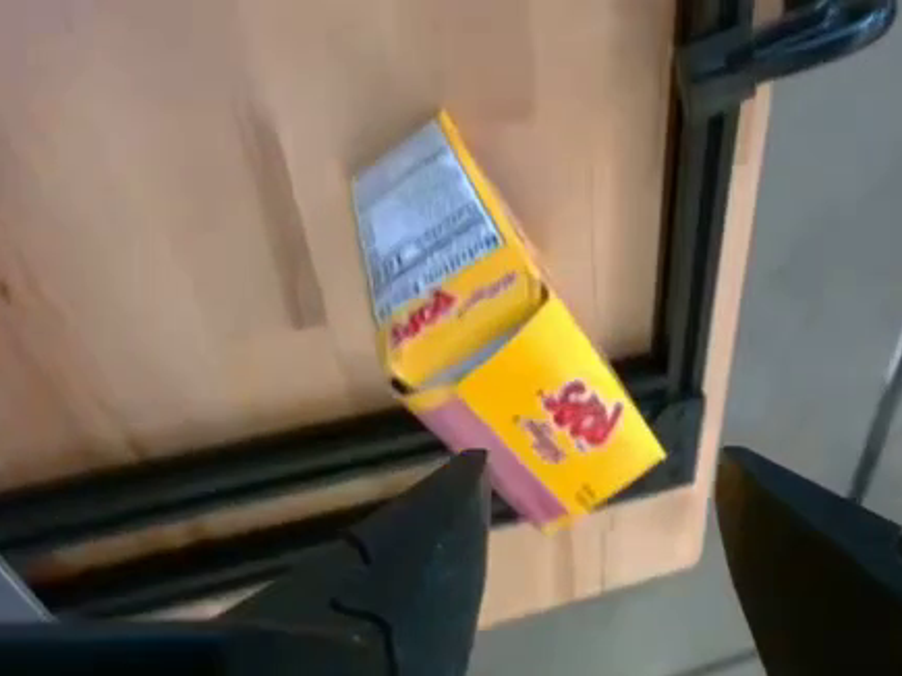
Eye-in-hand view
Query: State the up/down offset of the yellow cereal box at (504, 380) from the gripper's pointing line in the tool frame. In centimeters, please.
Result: up: 0.3 cm
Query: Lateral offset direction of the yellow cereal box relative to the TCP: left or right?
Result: left
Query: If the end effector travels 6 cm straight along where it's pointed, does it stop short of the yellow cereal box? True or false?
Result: false
